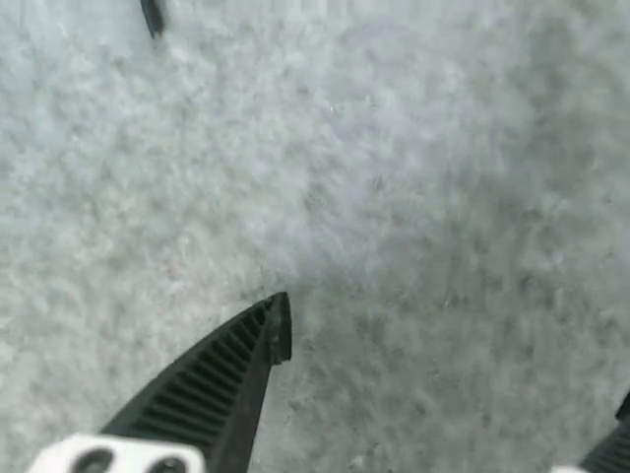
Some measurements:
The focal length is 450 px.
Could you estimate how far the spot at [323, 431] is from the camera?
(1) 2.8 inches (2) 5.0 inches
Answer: 2
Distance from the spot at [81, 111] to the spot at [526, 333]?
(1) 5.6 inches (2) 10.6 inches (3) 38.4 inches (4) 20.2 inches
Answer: 1
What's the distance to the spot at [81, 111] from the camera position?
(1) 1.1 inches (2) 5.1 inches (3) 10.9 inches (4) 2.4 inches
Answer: 2
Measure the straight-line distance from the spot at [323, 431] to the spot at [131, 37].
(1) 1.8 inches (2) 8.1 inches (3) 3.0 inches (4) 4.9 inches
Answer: 4
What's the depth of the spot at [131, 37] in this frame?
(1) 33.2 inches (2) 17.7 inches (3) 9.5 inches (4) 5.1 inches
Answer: 4
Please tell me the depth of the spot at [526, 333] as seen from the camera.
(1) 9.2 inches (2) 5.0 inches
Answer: 2
